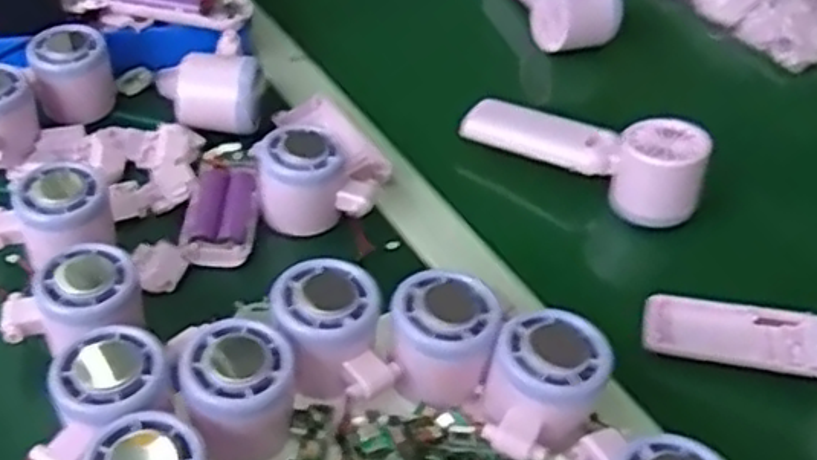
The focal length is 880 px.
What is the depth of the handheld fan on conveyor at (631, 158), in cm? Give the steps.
Opposite edges: (459, 134), (709, 161)
Actual size ≈ 17.9 cm
Size in pixels = √((709 − 459)² + (161 − 134)²) = 251 px
Depth = focal length × actual size / size in pixels = 880 × 17.9 / 251 = 62.8 cm
